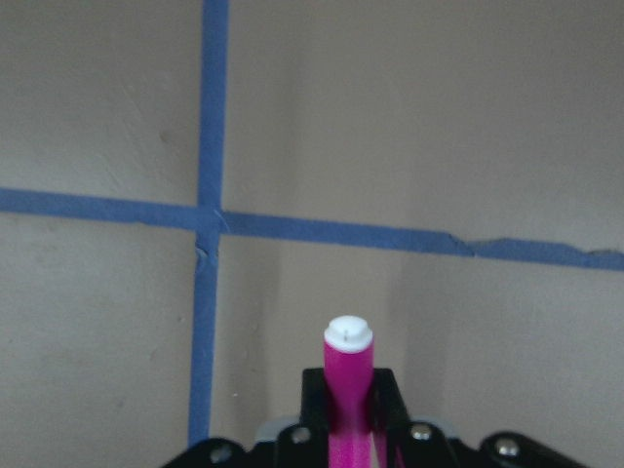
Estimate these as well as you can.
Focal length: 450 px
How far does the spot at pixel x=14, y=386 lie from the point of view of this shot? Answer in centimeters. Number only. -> 20.3
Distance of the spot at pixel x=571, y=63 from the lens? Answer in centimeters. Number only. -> 17.5
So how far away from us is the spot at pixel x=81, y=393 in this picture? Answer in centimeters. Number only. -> 20.4
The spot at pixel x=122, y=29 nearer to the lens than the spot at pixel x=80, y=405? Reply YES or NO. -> YES.
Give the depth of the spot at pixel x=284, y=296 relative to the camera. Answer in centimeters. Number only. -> 19.5
